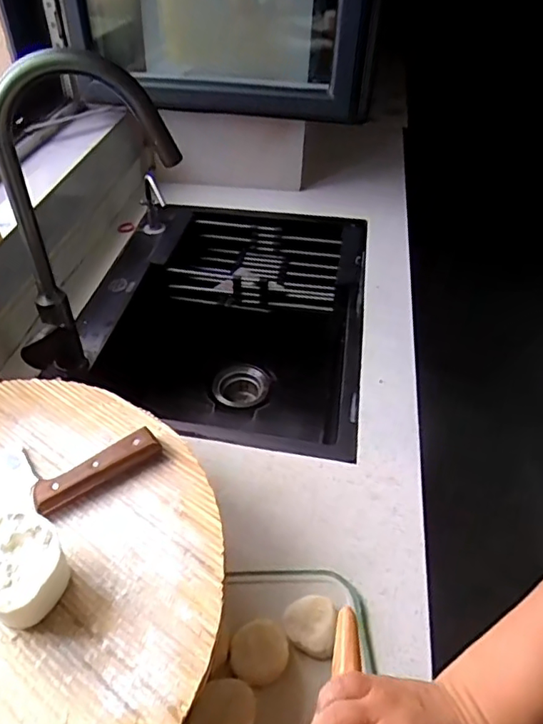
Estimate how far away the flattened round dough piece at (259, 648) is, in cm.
49.7
